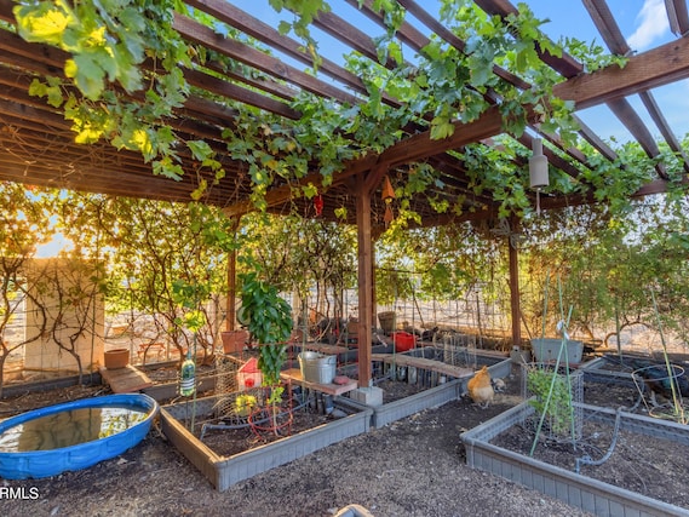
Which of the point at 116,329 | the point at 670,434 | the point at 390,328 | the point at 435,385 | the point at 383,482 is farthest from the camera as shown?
the point at 390,328

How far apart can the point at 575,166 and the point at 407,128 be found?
253cm

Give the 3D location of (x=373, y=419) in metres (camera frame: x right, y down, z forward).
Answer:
(0.27, 1.53, 3.40)

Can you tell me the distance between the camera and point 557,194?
16.8 ft

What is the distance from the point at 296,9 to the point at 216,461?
2.63m

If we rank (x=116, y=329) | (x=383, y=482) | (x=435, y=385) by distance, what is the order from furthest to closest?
(x=116, y=329), (x=435, y=385), (x=383, y=482)

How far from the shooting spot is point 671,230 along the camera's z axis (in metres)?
4.62

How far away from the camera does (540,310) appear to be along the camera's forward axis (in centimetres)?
586

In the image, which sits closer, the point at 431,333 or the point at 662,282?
the point at 662,282

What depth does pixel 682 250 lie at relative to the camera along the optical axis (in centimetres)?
456

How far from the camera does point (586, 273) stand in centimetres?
517

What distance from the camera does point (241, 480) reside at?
8.08 ft

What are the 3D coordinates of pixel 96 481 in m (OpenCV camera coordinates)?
(-1.75, 1.57, 2.48)

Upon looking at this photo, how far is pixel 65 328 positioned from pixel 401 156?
5.04 metres

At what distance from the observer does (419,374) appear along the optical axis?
4681 mm

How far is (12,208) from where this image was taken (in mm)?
4318

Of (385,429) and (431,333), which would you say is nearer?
(385,429)

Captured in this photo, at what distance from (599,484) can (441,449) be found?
113 centimetres

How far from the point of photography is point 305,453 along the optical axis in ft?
9.34

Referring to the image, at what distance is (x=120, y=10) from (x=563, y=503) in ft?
10.7

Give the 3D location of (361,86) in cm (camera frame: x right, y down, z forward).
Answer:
(11, -116, 240)

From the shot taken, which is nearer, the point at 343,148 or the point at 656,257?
the point at 343,148

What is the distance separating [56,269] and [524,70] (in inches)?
226
